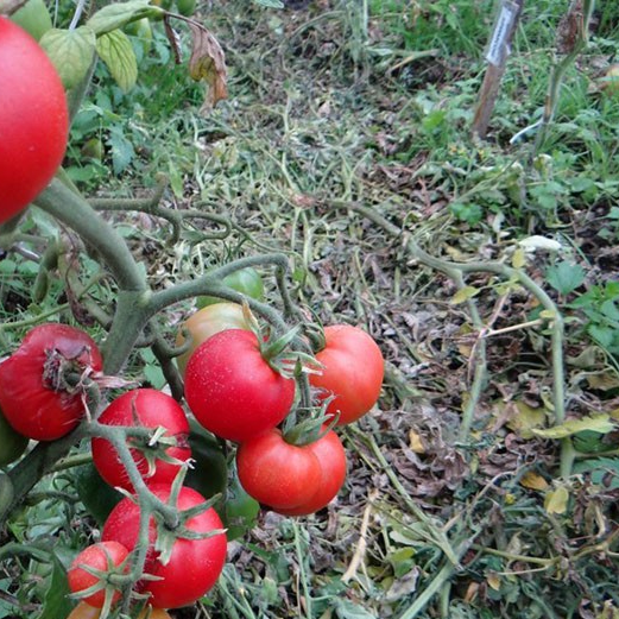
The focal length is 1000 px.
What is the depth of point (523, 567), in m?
0.684
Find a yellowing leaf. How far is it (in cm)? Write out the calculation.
Location: (578, 427)
Edge pixels: (535, 433), (612, 422)
Apparent span = sqrt((612 - 535)^2 + (433 - 422)^2) = 78 px
Actual span ≈ 5.7 cm
Distance from the camera = focal length * actual span / apparent span = 1000 * 5.7 / 78 = 73.1 cm
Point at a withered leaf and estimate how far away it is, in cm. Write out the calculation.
Location: (208, 64)
Edge pixels: (196, 23), (216, 103)
Apparent span = sqrt((216 - 196)^2 + (103 - 23)^2) = 82 px
Actual span ≈ 3.9 cm
Distance from the camera = focal length * actual span / apparent span = 1000 * 3.9 / 82 = 47.6 cm
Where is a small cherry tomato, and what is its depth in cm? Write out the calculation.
Location: (183, 554)
Edge pixels: (125, 498), (210, 587)
Apparent span = sqrt((210 - 125)^2 + (587 - 498)^2) = 123 px
Actual span ≈ 5.4 cm
Distance from the camera = focal length * actual span / apparent span = 1000 * 5.4 / 123 = 43.9 cm
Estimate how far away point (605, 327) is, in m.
0.797
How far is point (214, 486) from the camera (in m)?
0.518
